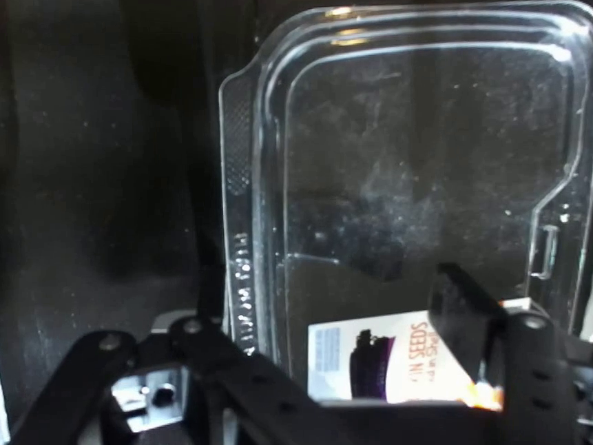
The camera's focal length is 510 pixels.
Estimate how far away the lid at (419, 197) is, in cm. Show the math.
Actual size ≈ 10.6 cm
Edges: (413, 6), (423, 309)
Size in the image = √((423 − 413)² + (309 − 6)²) = 303 px
Distance = focal length × actual size / size in the image = 510 × 10.6 / 303 = 17.8 cm
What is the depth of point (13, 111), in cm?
14.3
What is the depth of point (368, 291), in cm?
18.4
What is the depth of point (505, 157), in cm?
17.9
